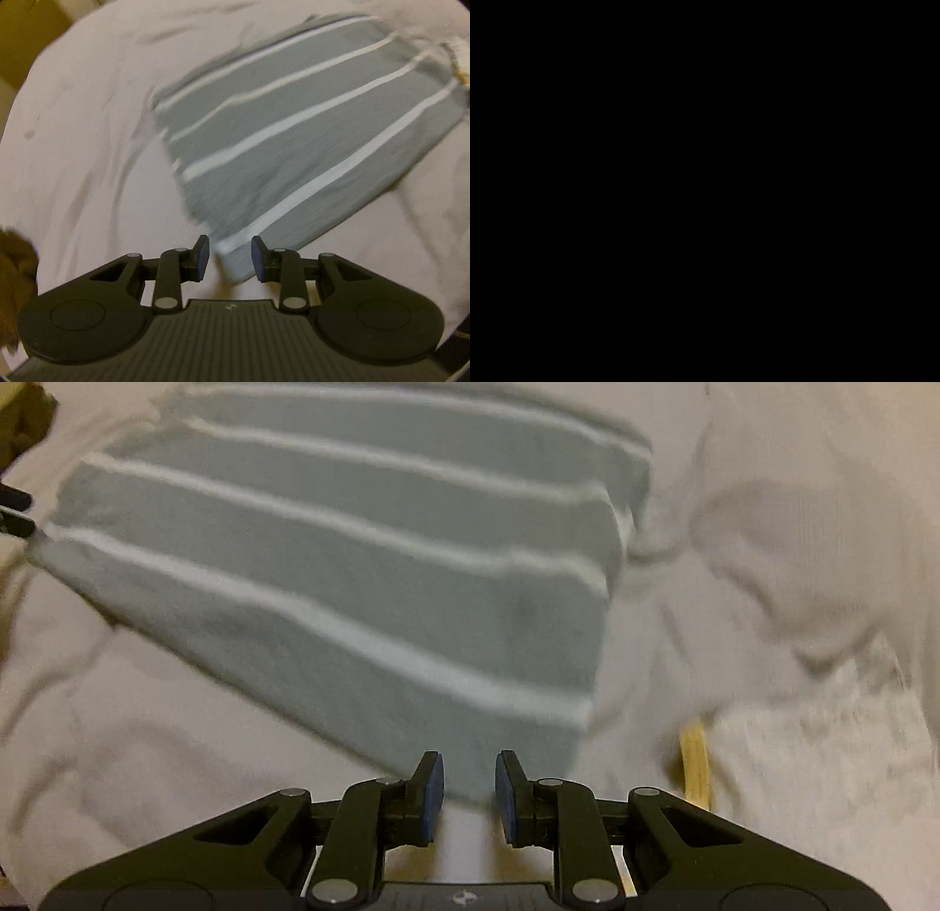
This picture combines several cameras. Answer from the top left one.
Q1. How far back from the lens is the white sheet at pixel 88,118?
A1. 13.7 in

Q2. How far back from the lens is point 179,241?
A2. 9.2 in

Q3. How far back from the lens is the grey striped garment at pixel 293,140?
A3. 9.7 in

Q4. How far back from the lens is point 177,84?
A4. 12.6 in

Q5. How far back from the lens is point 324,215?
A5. 8.4 in

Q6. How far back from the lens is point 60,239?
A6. 11.0 in

